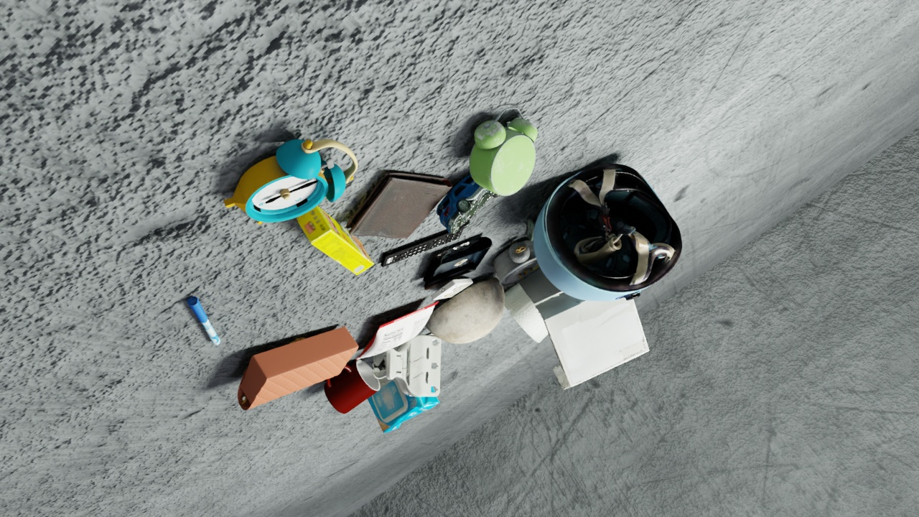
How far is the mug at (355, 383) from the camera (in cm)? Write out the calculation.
Opposite edges: (328, 400), (373, 369)
Actual size ~ 10.5 cm
Size in the image = sqrt((373 - 328)**2 + (400 - 369)**2) = 55 px
Focal length ~ 660 px
Depth = focal length * actual size / size in the image = 660 * 10.5 / 55 = 126.0 cm
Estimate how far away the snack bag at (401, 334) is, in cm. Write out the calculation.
Opposite edges: (357, 358), (436, 302)
Actual size ~ 17.9 cm
Size in the image = sqrt((436 - 357)**2 + (358 - 302)**2) = 97 px
Depth = focal length * actual size / size in the image = 660 * 17.9 / 97 = 121.8 cm
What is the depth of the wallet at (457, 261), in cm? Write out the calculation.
Opposite edges: (424, 275), (492, 244)
Actual size ~ 12.5 cm
Size in the image = sqrt((492 - 424)**2 + (275 - 244)**2) = 75 px
Depth = focal length * actual size / size in the image = 660 * 12.5 / 75 = 110.0 cm
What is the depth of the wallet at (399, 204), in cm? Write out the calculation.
Opposite edges: (346, 226), (451, 184)
Actual size ~ 14.3 cm
Size in the image = sqrt((451 - 346)**2 + (226 - 184)**2) = 113 px
Depth = focal length * actual size / size in the image = 660 * 14.3 / 113 = 83.5 cm
